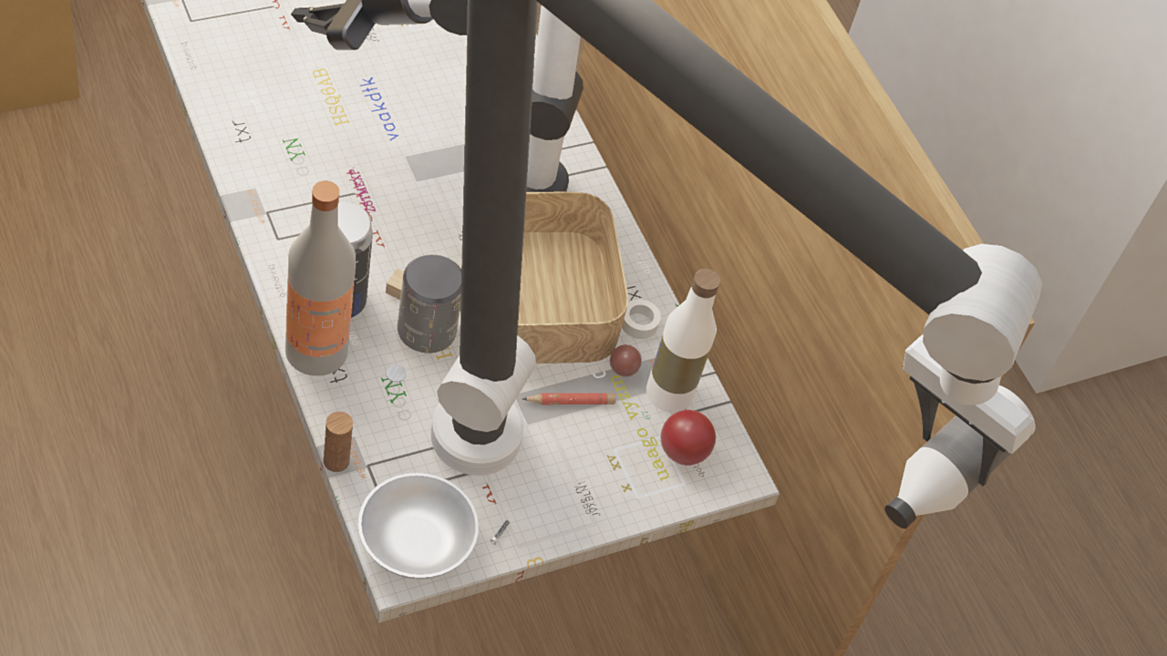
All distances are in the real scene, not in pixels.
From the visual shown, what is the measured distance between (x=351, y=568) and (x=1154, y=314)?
153.0 centimetres

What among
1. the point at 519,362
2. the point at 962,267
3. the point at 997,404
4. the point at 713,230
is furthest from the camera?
the point at 713,230

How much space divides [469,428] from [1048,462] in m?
1.60

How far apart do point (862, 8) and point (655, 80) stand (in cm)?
224.8

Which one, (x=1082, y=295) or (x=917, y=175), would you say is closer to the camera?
(x=917, y=175)

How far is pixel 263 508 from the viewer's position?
313.4 cm

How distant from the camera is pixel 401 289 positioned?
225.0 centimetres

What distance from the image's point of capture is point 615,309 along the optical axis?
235.8cm

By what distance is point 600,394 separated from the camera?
228.7cm

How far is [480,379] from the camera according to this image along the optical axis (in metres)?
2.09

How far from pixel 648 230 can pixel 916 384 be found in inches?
50.59

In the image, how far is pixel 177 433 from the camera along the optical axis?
10.485ft

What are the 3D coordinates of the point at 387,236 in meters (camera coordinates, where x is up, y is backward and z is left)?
(0.117, -2.401, 0.251)

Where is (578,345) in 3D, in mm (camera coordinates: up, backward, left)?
(-22, -2298, 6)

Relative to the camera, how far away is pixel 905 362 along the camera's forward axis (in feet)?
5.92

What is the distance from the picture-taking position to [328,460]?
2169 mm

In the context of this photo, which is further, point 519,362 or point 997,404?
point 519,362
